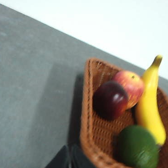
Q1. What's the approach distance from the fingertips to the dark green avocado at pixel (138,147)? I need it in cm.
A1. ~13.4 cm

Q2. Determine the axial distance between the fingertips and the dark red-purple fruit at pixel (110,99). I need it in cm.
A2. ~22.5 cm

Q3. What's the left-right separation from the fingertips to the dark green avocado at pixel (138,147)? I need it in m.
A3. Right by 0.090 m

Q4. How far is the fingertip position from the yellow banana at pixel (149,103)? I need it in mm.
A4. ~324 mm

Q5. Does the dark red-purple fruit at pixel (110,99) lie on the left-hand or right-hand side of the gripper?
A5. Right

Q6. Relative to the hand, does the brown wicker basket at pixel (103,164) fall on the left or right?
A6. Right

